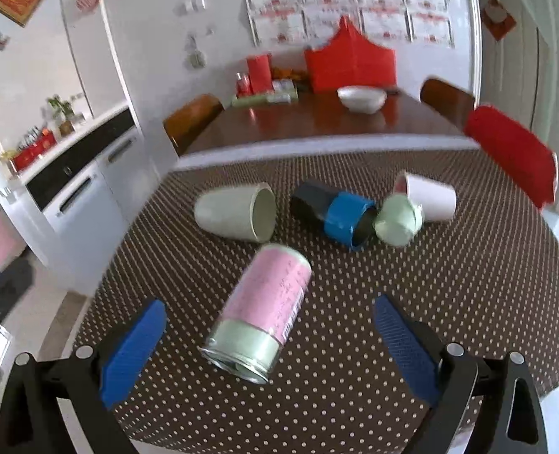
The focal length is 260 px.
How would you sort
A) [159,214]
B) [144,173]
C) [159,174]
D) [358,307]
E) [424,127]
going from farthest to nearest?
[159,174] → [144,173] → [424,127] → [159,214] → [358,307]

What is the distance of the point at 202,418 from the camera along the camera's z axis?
199 mm

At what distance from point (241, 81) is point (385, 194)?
39.14 inches

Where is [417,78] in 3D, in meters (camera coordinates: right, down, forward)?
(0.791, -0.836, 1.122)

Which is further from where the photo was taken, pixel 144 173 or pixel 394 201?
pixel 144 173

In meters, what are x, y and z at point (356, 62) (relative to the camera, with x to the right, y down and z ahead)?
(0.357, -0.742, 0.957)

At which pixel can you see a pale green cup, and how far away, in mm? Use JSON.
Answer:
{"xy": [237, 213], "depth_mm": 340}

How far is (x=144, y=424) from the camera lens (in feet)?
0.620

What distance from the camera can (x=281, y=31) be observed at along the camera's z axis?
104.7cm

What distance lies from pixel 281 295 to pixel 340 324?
8.6 cm

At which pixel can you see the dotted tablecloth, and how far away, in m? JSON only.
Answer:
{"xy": [455, 301], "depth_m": 0.255}

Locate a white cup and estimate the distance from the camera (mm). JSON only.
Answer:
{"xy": [430, 196], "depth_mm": 318}

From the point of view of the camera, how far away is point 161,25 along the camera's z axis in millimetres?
999

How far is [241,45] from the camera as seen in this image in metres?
1.108

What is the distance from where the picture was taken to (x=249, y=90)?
3.670ft

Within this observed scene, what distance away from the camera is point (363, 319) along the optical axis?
26.7cm

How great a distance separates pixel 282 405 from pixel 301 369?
4.4cm

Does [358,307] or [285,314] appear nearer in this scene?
[285,314]

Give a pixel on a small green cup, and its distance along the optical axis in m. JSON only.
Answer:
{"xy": [397, 221], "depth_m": 0.310}

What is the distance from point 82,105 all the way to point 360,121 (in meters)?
1.737

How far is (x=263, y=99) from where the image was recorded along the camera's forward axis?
103.9 centimetres
